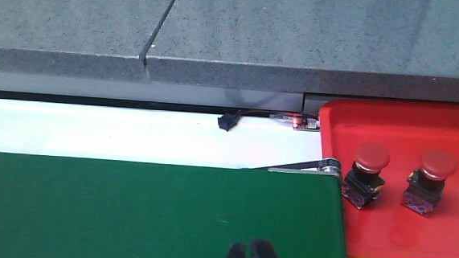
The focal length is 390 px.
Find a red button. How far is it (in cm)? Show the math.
Pixel: (372, 156)
Edge pixels: (356, 153), (388, 161)
Apparent span = √((388 − 356)² + (161 − 153)²) = 33 px
Real span ≈ 3.5 cm
Distance from the camera = focal length × real span ÷ apparent span = 390 × 3.5 ÷ 33 = 41.4 cm
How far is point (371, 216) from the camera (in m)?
0.467
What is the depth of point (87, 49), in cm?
54.3
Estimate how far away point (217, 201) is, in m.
0.399
